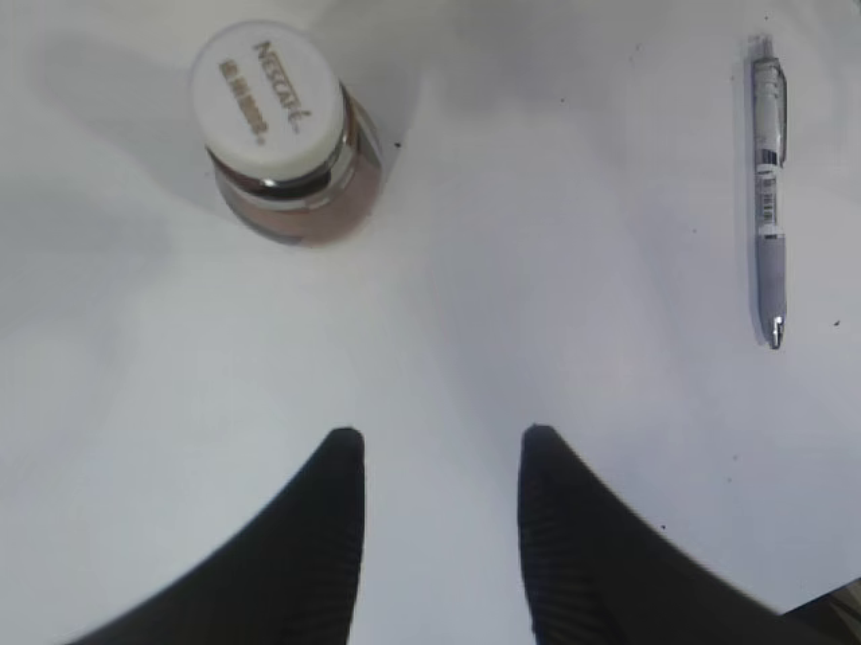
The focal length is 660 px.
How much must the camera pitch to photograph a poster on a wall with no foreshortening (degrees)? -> 82°
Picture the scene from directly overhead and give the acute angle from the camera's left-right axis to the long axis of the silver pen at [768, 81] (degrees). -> 88°
